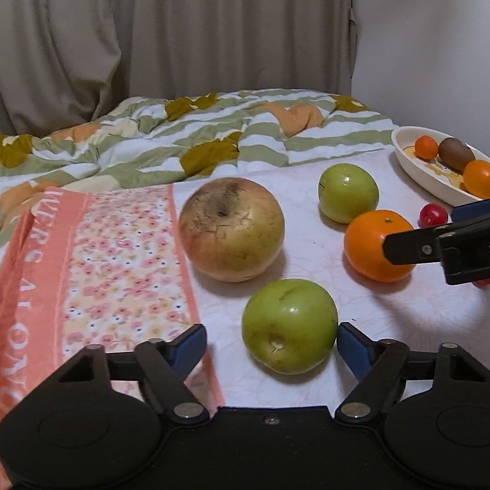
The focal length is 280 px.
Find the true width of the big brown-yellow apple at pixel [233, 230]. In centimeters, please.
6.9 centimeters
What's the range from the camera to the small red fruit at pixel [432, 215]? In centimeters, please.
23.6 centimeters
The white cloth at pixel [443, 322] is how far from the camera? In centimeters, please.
18.4 centimeters
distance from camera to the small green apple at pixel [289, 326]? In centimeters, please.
13.5 centimeters
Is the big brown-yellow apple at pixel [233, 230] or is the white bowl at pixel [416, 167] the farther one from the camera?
the white bowl
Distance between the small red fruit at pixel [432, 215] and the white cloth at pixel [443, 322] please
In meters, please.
0.107 meters
